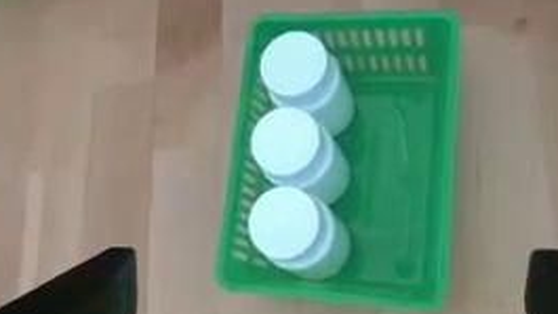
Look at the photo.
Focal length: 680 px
Operator: In normalised coordinates running from -1 at the right edge to +1 at the left edge, is the green basket seen at 396,47's horizontal coordinate negative or positive?
Robot: negative
Operator: If I add a logo on one half, which half makes it overlap the part of the green basket seen at 396,47, right or left?
Robot: right
